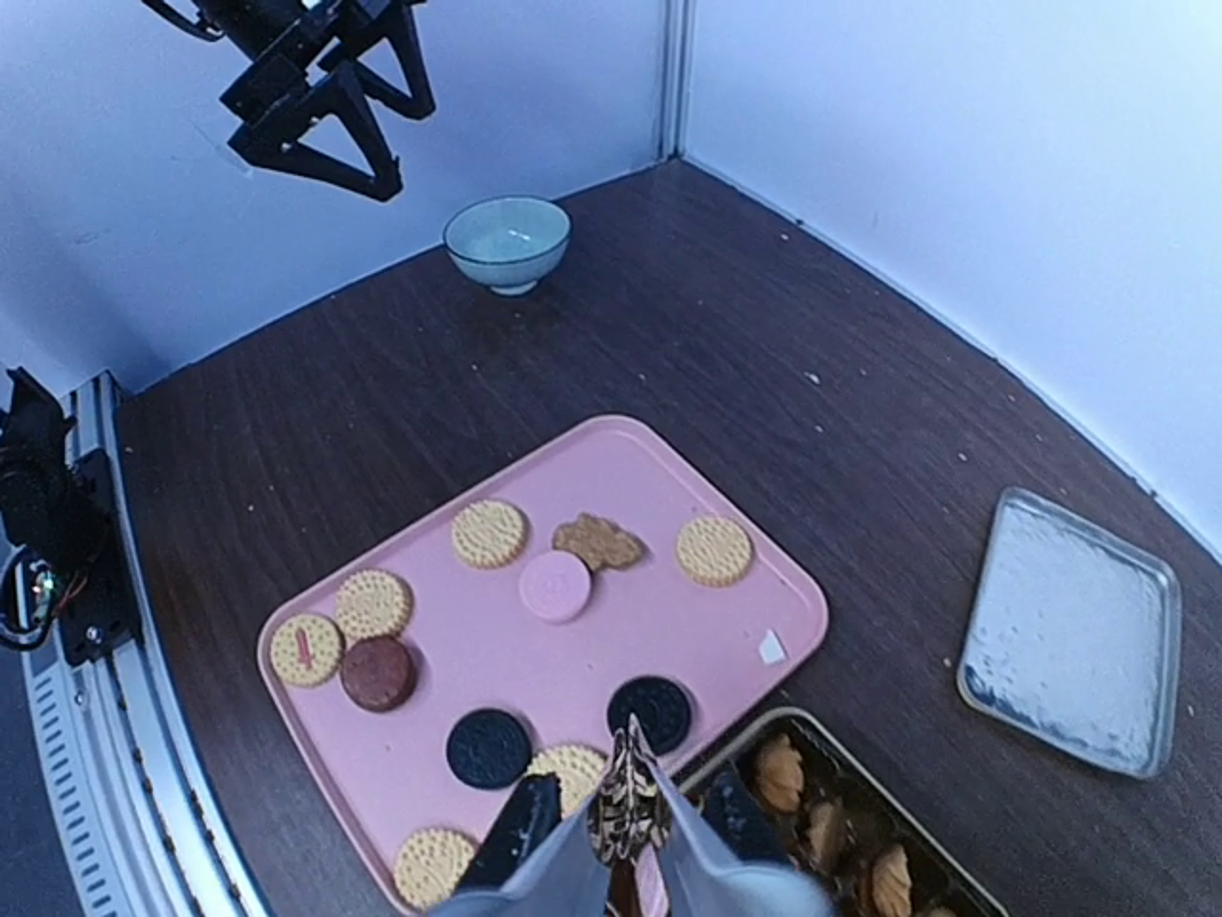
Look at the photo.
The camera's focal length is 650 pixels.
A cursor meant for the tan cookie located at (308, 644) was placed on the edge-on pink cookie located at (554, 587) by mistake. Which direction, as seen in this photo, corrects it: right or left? left
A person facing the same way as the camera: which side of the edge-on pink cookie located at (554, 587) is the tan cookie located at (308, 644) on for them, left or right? left
